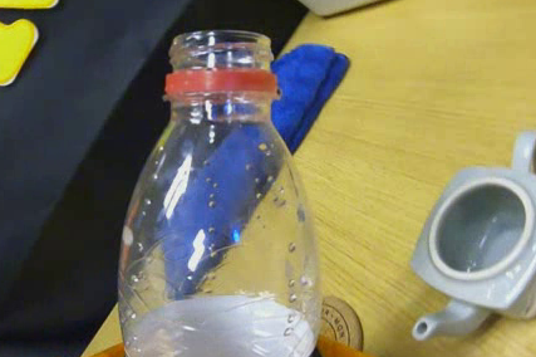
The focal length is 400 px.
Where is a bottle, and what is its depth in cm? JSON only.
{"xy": [216, 249], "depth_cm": 9.3}
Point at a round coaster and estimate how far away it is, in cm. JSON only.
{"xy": [339, 316], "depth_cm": 21.3}
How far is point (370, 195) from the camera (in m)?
0.259
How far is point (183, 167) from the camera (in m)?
0.096
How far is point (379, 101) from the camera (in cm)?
31.2
